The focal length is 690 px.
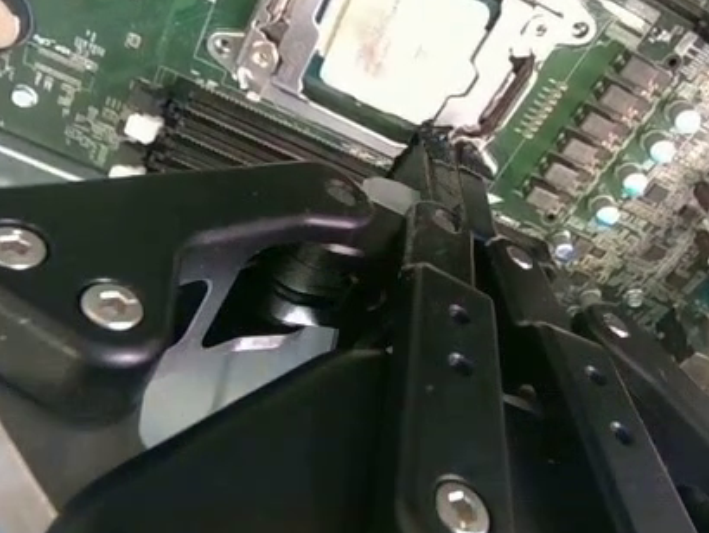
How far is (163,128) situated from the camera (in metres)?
0.21

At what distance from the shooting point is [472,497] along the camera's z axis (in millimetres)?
66

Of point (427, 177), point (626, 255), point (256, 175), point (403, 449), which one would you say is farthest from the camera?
point (626, 255)

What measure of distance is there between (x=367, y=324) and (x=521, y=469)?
3.4 cm

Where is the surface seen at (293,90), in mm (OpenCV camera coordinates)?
(-19, -54, 211)

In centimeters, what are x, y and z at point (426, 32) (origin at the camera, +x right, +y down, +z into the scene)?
(2.1, -6.8, 19.4)

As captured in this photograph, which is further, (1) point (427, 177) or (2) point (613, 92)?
(2) point (613, 92)

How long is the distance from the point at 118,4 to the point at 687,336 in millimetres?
227

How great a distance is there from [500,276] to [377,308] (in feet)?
0.08

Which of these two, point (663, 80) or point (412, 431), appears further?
point (663, 80)

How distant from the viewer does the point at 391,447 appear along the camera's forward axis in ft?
0.23

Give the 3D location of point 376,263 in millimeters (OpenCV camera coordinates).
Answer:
(4, -1, 112)

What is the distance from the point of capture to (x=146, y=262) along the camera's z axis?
3.10 inches

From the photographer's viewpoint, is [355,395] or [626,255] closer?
[355,395]

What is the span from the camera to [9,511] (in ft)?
0.23

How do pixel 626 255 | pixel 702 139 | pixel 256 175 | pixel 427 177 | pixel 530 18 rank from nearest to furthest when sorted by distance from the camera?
pixel 256 175
pixel 427 177
pixel 530 18
pixel 702 139
pixel 626 255

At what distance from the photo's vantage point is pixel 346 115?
0.719 feet

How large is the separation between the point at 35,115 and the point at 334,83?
4.03 inches

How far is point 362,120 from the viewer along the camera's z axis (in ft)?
0.72

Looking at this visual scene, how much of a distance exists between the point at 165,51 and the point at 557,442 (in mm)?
176

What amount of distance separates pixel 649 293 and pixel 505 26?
0.13m

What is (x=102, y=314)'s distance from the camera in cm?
7.0

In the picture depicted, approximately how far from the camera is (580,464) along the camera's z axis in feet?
0.26
